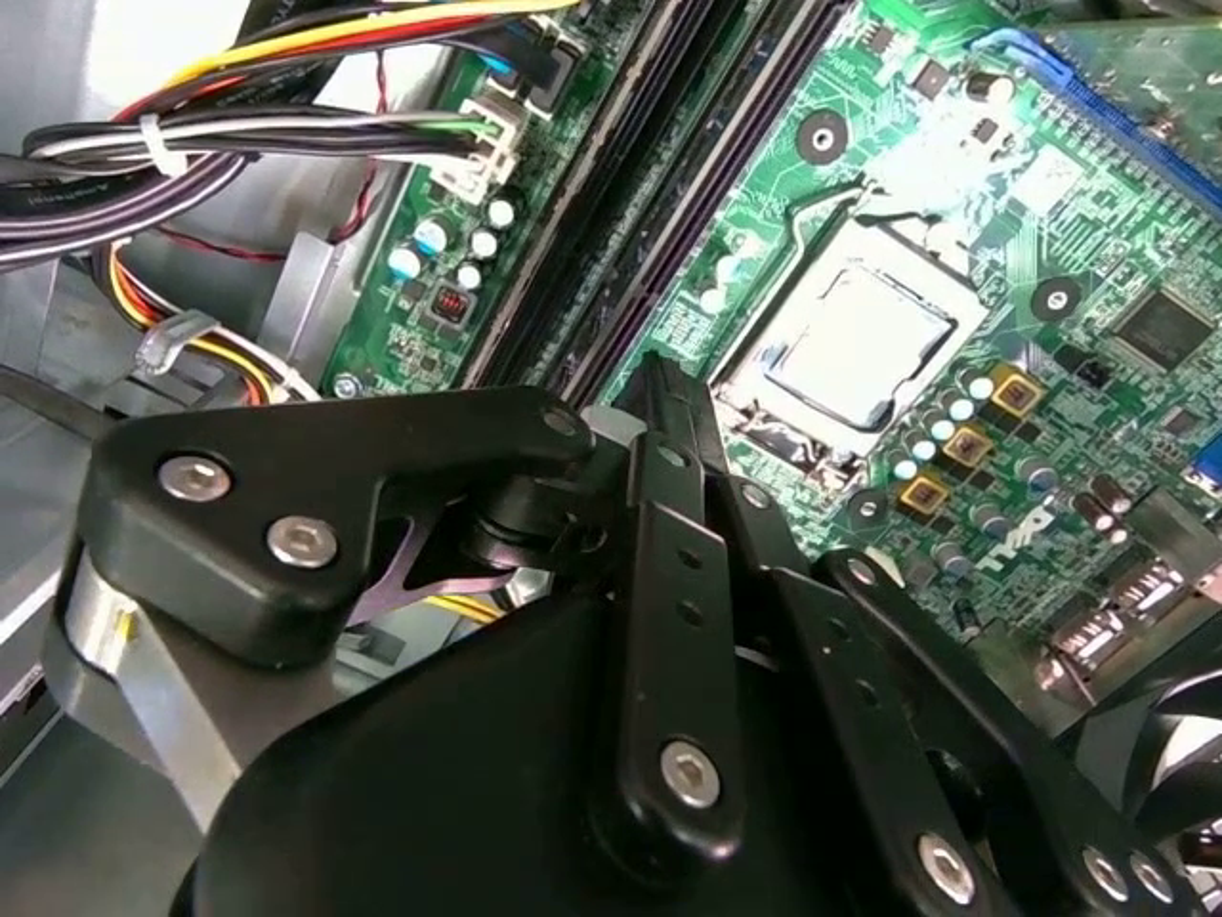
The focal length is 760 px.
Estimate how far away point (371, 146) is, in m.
0.14
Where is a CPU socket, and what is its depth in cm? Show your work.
Pixel: (863, 329)
Edges: (779, 420), (929, 254)
Span in pixels = √((929 − 779)² + (420 − 254)²) = 224 px
Real span ≈ 5.6 cm
Depth = focal length × real span ÷ span in pixels = 760 × 5.6 ÷ 224 = 19.0 cm
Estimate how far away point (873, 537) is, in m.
0.23
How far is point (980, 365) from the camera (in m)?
0.20
